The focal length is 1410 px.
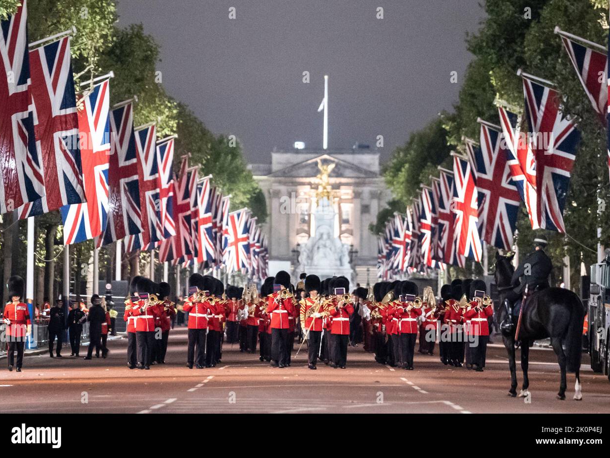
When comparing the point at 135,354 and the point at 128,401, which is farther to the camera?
the point at 135,354

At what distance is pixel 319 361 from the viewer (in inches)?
1453

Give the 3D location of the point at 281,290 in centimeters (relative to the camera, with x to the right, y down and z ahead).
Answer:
(-56, 145, 3334)

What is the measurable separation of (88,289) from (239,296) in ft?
64.3

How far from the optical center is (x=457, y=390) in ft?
79.1

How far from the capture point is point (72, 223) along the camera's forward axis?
36789 mm

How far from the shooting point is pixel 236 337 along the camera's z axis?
53.8 meters

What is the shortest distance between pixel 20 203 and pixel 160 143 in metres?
21.9

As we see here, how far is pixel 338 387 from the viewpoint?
80.7ft

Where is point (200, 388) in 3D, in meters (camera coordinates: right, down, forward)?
(-1.77, 2.69, 23.86)

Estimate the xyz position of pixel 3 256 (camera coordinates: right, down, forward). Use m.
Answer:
(-11.55, 1.05, 54.11)

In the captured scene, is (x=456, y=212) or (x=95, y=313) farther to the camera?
(x=456, y=212)

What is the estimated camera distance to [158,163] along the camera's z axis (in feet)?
151

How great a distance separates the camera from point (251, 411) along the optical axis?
723 inches

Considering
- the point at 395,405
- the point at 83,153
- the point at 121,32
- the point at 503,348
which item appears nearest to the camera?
the point at 395,405

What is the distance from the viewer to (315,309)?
32937 mm

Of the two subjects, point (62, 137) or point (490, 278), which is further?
point (490, 278)

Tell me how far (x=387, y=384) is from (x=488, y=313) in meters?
9.71

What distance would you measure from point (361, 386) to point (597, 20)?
18.6 meters

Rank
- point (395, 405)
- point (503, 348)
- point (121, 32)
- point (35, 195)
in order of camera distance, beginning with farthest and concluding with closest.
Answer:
point (121, 32), point (503, 348), point (35, 195), point (395, 405)

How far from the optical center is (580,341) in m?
21.5

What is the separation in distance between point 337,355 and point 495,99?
20863 millimetres

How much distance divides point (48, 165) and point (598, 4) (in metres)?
14.9
